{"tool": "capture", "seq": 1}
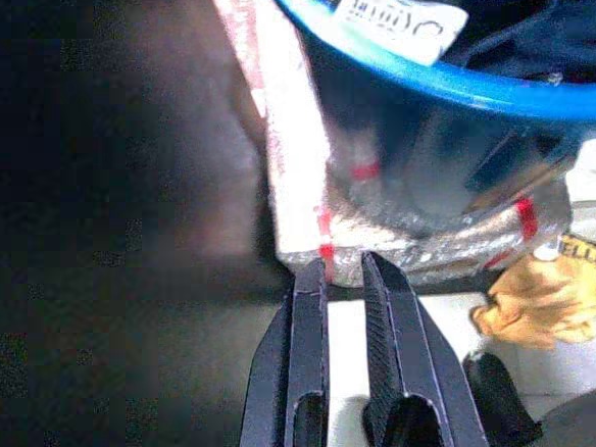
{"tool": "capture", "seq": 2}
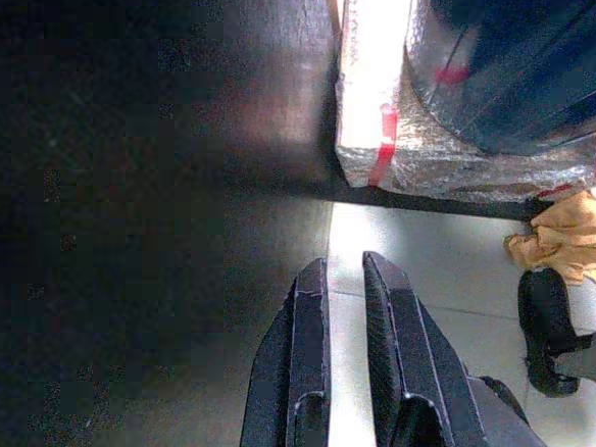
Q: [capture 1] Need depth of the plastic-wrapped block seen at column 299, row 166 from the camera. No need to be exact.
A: 49cm
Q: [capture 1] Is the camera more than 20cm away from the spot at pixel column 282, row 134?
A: yep
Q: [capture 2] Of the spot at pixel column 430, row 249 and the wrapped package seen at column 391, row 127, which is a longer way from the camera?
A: the spot at pixel column 430, row 249
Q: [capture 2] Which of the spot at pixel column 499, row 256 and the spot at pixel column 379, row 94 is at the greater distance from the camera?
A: the spot at pixel column 499, row 256
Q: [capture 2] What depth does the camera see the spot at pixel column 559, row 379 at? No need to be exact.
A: 59cm
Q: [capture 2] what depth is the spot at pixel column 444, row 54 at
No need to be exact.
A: 35cm
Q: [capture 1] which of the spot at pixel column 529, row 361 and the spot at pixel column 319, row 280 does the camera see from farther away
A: the spot at pixel column 529, row 361
